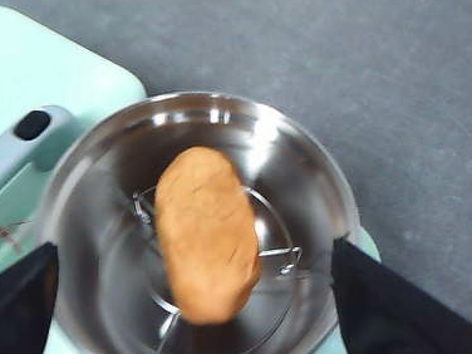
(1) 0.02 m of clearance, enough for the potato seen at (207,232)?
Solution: No.
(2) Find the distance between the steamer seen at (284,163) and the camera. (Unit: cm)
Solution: 29.6 cm.
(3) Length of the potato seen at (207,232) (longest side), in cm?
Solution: 8.8 cm.
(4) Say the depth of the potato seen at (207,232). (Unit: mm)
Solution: 271 mm.
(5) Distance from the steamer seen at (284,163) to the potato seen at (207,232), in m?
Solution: 0.057 m.
